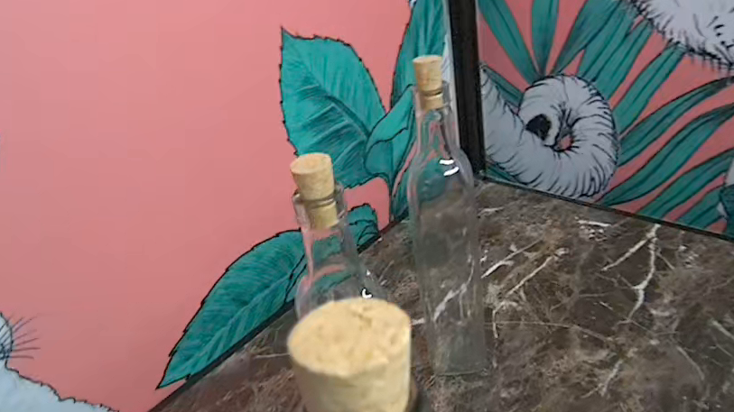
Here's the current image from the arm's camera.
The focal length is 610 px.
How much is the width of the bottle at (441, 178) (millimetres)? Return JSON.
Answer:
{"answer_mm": 56}
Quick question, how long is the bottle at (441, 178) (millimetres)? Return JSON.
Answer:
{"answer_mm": 271}
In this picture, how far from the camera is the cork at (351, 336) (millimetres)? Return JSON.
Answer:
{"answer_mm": 108}
